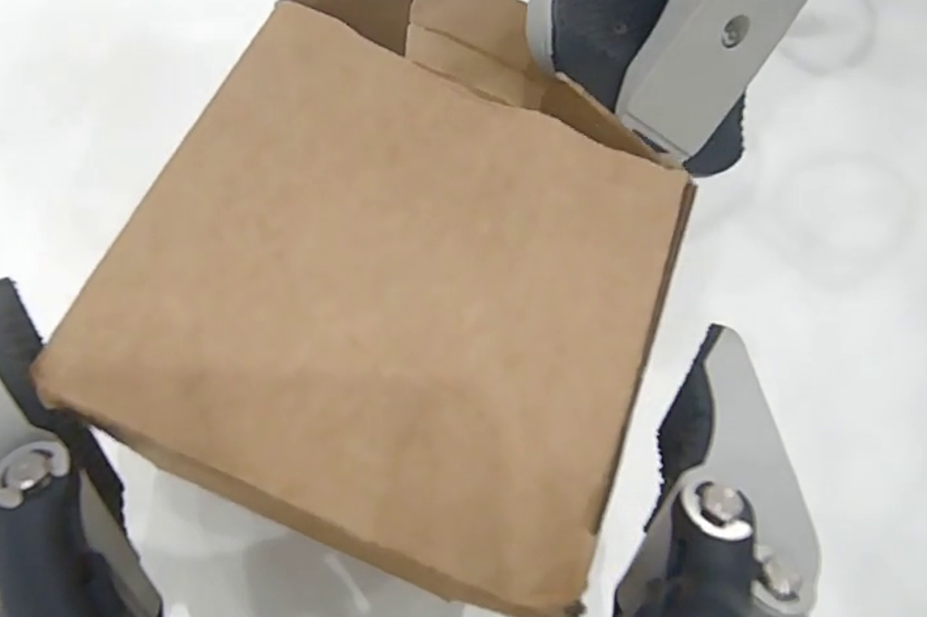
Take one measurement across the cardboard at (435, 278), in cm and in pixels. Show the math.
Real size ≈ 7.9 cm
Edges: (171, 158), (640, 372)
Apparent size = sqrt((640 - 171)^2 + (372 - 158)^2) = 516 px
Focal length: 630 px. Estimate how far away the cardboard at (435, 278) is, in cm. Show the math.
Depth = focal length * real size / apparent size = 630 * 7.9 / 516 = 9.6 cm
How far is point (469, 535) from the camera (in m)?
0.080
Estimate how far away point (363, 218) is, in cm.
9.3
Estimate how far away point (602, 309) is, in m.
0.096
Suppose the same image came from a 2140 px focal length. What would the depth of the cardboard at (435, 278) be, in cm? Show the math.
Depth = focal length * real size / apparent size = 2140 * 7.9 / 516 = 32.8 cm
